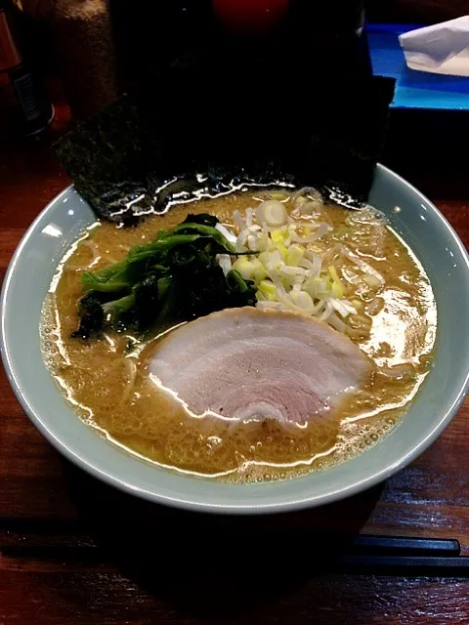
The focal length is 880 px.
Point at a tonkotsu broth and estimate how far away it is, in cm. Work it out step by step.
Position in the image: (243, 444)
Edges: (50, 368), (428, 359)
Apparent size = sqrt((428 - 50)^2 + (368 - 359)^2) = 378 px
True size ≈ 16.8 cm
Distance from the camera = focal length * true size / apparent size = 880 * 16.8 / 378 = 39.1 cm
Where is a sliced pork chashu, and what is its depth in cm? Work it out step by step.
Position in the image: (259, 364)
Edges: (151, 360), (368, 370)
Apparent size = sqrt((368 - 151)^2 + (370 - 360)^2) = 217 px
True size ≈ 9.7 cm
Distance from the camera = focal length * true size / apparent size = 880 * 9.7 / 217 = 39.3 cm
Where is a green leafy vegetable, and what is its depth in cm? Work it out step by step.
Position in the image: (164, 281)
Edges: (78, 311), (234, 254)
Apparent size = sqrt((234 - 78)^2 + (311 - 254)^2) = 166 px
True size ≈ 7.8 cm
Distance from the camera = focal length * true size / apparent size = 880 * 7.8 / 166 = 41.3 cm
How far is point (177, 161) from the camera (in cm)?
50.3
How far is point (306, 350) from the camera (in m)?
0.391
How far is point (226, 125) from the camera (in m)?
0.497
